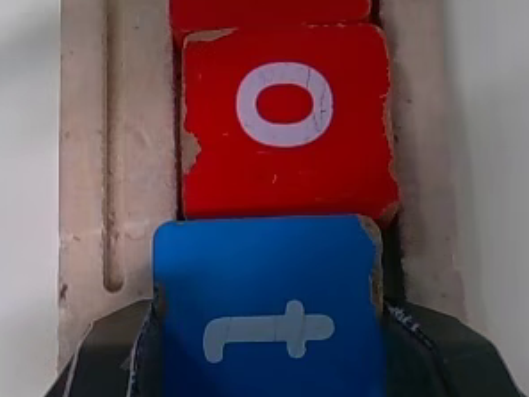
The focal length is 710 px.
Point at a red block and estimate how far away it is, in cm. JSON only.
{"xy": [284, 136], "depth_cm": 10.7}
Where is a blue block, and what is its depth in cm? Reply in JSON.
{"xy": [269, 303], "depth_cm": 9.6}
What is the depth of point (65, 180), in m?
0.12
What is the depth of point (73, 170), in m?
0.12
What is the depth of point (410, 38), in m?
0.12
